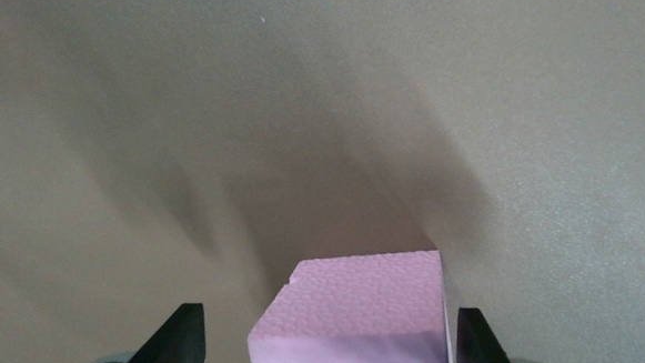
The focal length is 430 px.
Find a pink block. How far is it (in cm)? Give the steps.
Pixel: (349, 342)
Opposite edges: (250, 354), (446, 338)
Apparent span = √((446 − 250)² + (354 − 338)²) = 197 px
Physical span ≈ 5.9 cm
Depth = focal length × physical span ÷ apparent span = 430 × 5.9 ÷ 197 = 12.9 cm
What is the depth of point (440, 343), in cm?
12.3
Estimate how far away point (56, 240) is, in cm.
20.4
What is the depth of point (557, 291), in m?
0.172
